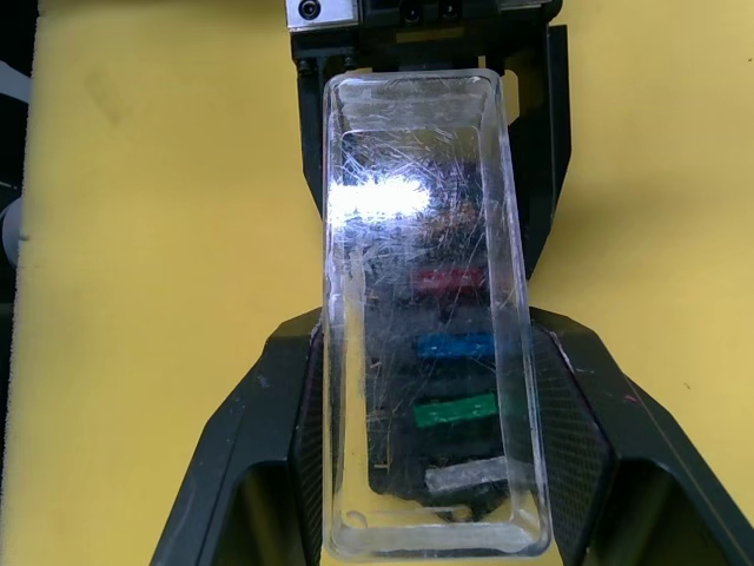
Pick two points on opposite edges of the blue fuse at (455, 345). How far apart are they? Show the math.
True span ≈ 1.5 cm
Edge pixels: (416, 348), (493, 344)
Span in pixels = √((493 - 416)² + (348 - 344)²) = 77 px
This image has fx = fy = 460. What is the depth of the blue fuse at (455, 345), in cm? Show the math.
Depth = focal length · true span / span in pixels = 460 · 1.5 / 77 = 9.0 cm
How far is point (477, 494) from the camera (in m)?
0.084
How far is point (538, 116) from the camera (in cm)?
13.0
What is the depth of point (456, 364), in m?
0.089
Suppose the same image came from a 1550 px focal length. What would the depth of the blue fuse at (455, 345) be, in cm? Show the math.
Depth = focal length · true span / span in pixels = 1550 · 1.5 / 77 = 30.2 cm
